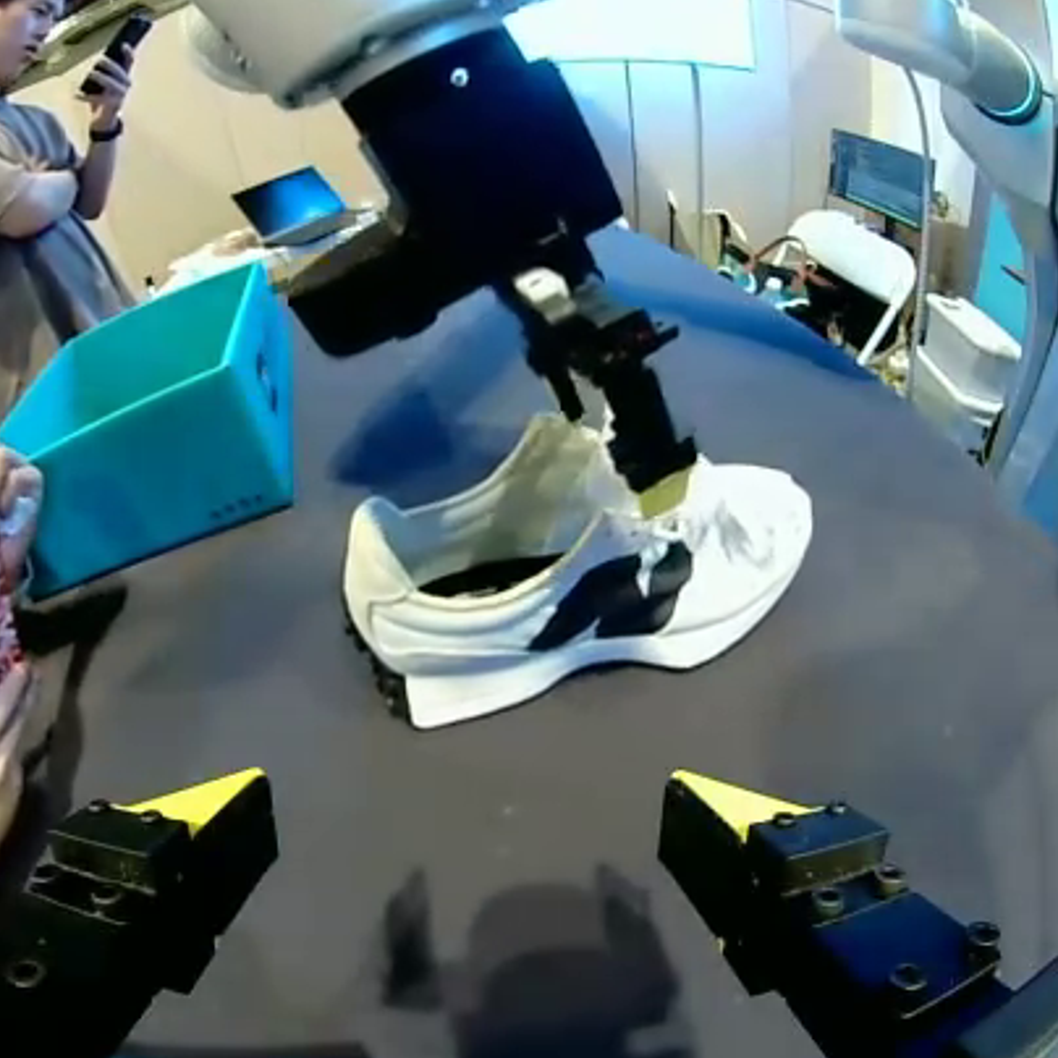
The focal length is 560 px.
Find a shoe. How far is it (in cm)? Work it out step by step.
Pixel: (556, 530)
Edges: (545, 418), (602, 663)
Apparent size = √((602 − 545)² + (663 − 418)²) = 252 px
Real size ≈ 13.4 cm
Depth = focal length × real size ÷ apparent size = 560 × 13.4 ÷ 252 = 29.8 cm
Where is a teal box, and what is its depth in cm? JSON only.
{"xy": [153, 425], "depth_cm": 35.5}
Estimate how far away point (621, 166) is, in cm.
173.4
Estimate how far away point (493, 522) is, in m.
0.302
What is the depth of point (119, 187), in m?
1.628
